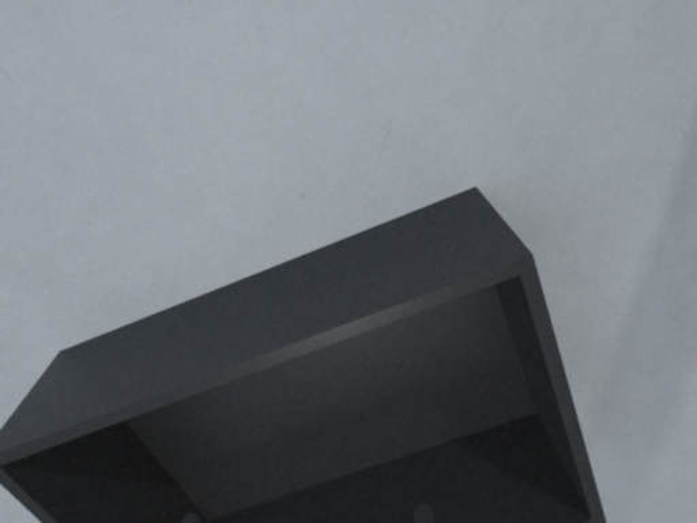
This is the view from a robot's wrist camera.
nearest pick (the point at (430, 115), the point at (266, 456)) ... the point at (430, 115)
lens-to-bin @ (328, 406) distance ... 316 mm
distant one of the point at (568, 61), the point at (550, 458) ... the point at (550, 458)
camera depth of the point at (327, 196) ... 258 mm
